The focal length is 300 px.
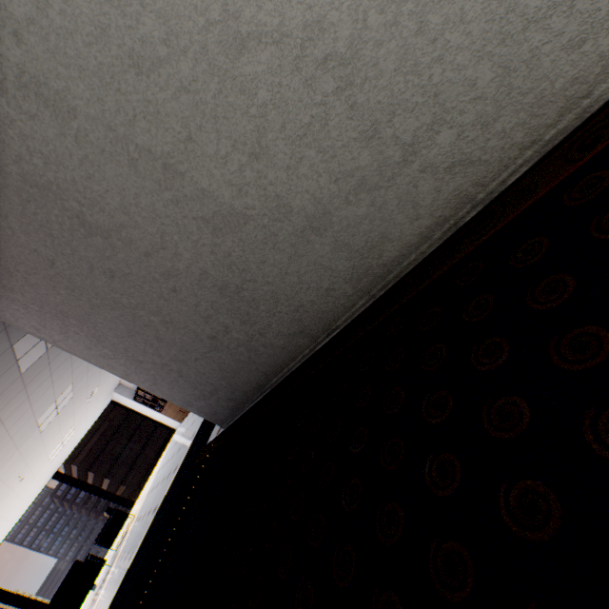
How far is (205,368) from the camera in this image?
313 centimetres

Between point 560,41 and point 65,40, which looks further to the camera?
point 65,40

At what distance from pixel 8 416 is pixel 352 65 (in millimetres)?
7181

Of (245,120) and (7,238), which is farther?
(7,238)

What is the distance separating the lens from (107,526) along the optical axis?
830 centimetres

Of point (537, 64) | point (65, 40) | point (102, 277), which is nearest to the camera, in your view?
point (537, 64)

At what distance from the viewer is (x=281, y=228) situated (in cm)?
181

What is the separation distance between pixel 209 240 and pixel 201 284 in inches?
17.3

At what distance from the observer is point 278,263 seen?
6.52 ft

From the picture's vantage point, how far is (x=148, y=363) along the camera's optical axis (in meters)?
3.34

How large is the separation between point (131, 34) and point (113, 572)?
895cm

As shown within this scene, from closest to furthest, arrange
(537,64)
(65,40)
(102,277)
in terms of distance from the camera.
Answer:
(537,64)
(65,40)
(102,277)

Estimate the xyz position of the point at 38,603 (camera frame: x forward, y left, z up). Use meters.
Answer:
(9.14, 7.98, -8.98)

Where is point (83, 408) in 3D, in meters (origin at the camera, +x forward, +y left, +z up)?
(9.48, 6.89, -3.24)

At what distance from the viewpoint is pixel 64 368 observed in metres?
6.29

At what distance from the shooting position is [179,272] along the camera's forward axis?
227cm

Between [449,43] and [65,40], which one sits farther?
[65,40]

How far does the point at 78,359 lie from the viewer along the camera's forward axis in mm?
6730

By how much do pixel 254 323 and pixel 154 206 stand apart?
42.6 inches

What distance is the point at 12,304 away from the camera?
10.5ft

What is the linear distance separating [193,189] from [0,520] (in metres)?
11.7

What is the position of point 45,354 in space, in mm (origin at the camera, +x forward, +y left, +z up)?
(5176, 4408, -849)

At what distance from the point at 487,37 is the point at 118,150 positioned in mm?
1821
